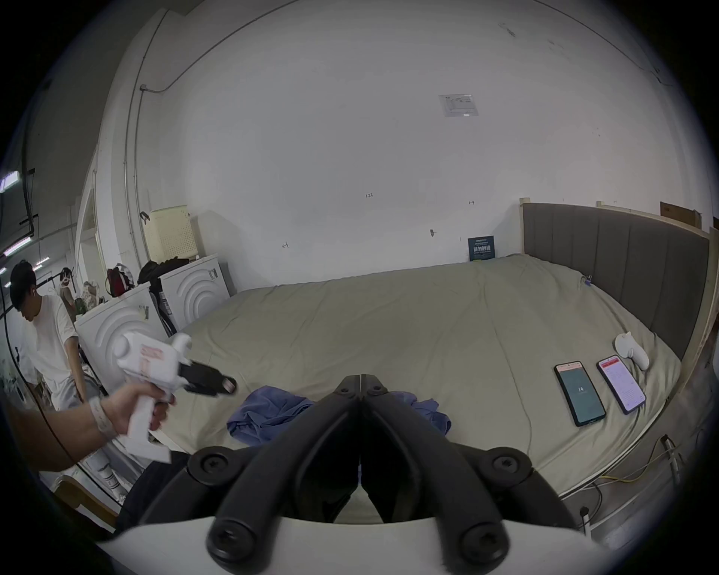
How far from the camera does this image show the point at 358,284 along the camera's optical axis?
110.6 cm

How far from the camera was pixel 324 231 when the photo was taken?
1337 millimetres

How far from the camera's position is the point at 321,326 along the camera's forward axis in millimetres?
734

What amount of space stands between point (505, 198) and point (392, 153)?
747mm

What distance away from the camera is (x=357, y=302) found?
2.882 ft

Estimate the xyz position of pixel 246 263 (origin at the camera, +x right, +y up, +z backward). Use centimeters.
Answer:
(-91.0, 19.3, -154.9)

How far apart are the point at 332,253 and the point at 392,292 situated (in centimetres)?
62.2

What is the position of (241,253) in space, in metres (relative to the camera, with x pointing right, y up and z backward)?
(-0.953, 0.272, -1.529)

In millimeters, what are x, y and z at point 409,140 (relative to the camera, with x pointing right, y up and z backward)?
(290, 866, -1041)

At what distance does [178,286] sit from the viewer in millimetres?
1054

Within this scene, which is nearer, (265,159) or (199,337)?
(199,337)

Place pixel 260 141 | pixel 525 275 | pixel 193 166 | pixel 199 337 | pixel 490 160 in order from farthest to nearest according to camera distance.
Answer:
pixel 193 166
pixel 260 141
pixel 490 160
pixel 199 337
pixel 525 275

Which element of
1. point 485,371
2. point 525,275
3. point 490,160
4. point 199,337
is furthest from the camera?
point 490,160

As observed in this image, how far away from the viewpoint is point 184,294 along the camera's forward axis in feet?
3.62

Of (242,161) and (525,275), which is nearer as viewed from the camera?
(525,275)

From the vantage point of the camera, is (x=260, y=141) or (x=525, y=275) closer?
(x=525, y=275)

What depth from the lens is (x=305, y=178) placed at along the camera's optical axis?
123.6 cm

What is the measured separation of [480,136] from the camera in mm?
932

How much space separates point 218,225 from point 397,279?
4.967 feet

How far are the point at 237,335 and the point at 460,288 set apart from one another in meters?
0.92

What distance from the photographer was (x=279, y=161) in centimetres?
121.9

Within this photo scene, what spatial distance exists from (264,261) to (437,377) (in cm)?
146.2

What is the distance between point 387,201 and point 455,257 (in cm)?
54.3
